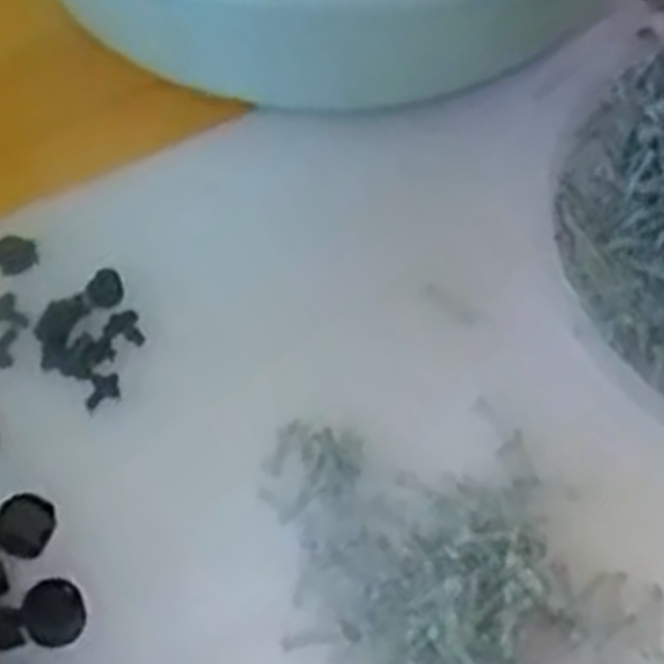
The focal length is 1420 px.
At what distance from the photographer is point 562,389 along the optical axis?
0.47 meters

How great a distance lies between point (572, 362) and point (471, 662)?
0.363 ft

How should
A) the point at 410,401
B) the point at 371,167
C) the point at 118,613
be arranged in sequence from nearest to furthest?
the point at 118,613 < the point at 410,401 < the point at 371,167

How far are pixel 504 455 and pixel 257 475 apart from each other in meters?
0.08

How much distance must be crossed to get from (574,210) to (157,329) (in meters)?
0.15

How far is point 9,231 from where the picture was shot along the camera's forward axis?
50.9 cm

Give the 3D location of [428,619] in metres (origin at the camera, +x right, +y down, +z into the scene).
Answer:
(0.027, 0.082, 0.414)

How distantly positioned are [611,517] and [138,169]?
0.21m

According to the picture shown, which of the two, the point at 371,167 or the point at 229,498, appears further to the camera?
the point at 371,167

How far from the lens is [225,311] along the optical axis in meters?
0.49

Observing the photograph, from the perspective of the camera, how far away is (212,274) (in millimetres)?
494

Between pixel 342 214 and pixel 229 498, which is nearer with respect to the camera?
pixel 229 498

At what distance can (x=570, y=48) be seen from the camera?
0.56 m

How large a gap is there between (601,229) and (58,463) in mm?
204

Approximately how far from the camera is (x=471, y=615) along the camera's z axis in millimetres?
415

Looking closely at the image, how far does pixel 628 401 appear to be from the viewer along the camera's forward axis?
0.46 m

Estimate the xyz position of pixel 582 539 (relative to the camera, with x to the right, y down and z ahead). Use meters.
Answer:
(0.076, 0.063, 0.441)

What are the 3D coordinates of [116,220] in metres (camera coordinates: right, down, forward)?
(-0.077, -0.040, 0.506)

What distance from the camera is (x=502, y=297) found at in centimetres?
49.1

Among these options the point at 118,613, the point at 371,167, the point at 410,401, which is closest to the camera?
the point at 118,613

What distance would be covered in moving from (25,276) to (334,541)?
14.7 cm

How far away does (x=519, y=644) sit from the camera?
413 mm

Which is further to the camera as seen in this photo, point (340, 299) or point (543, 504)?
point (340, 299)
